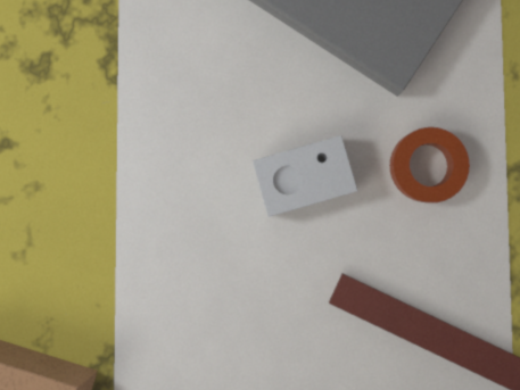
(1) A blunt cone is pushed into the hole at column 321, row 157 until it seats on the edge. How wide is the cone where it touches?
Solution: 7 mm
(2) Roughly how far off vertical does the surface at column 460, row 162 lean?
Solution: 90 deg
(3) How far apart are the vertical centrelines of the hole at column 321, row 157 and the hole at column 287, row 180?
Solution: 29 mm
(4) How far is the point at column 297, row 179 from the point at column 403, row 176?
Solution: 77 mm
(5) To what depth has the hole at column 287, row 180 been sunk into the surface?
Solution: 4 mm
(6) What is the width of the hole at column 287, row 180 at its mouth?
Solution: 21 mm
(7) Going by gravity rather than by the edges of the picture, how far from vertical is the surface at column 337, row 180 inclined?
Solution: 90 deg
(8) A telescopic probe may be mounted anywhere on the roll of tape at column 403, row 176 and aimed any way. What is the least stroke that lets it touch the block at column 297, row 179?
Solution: 30 mm
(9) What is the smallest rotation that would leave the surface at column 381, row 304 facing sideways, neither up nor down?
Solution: 90 deg
